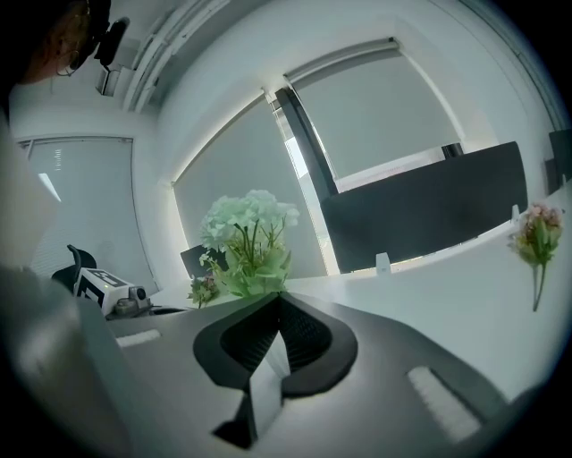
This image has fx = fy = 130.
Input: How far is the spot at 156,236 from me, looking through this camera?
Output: 98.5 centimetres.
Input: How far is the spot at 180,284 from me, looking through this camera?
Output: 95.3 centimetres.
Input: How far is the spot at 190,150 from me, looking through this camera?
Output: 86.7 centimetres.
